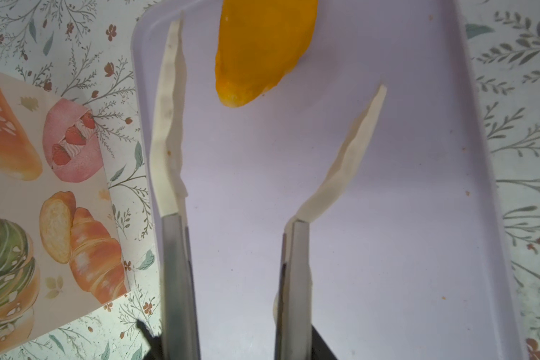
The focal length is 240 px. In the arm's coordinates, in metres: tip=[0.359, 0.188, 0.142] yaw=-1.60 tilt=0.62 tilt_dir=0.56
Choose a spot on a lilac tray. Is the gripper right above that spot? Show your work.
Lilac tray: at (382, 251)
Going straight down, the gripper lands at: (238, 337)
Offset right in the picture ~ 0.072 m
Offset up in the picture ~ 0.016 m
Picture right, in the arm's axes = (cos(yaw), sin(yaw)) = (cos(-1.60), sin(-1.60)) = (-0.029, -1.000)
Picture up, in the arm's axes = (-sin(yaw), cos(yaw)) = (1.000, -0.029)
Move = offset right * picture right + offset up * picture up = 0.072 * (-0.029, -1.000) + 0.016 * (1.000, -0.029) = (0.014, -0.072) m
Target = tip + move = (0.359, 0.188) + (0.014, -0.072) = (0.373, 0.116) m
Length of the move = sqrt(0.014**2 + (-0.072)**2) = 0.073 m
Lined up (within 0.02 m)? 0.073 >= 0.02, so no
